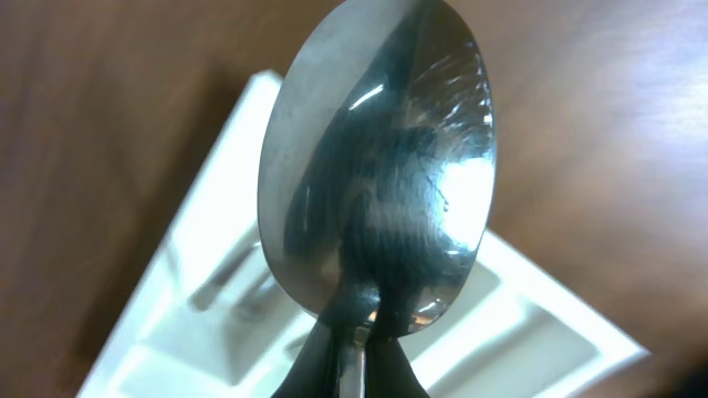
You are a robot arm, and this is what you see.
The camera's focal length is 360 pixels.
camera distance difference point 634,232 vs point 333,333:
20.5 cm
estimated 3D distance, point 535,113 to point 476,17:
7.9 cm
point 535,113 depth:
25.3 cm
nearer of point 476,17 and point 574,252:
point 476,17
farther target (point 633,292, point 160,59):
point 633,292
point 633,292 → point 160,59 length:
42.7 cm
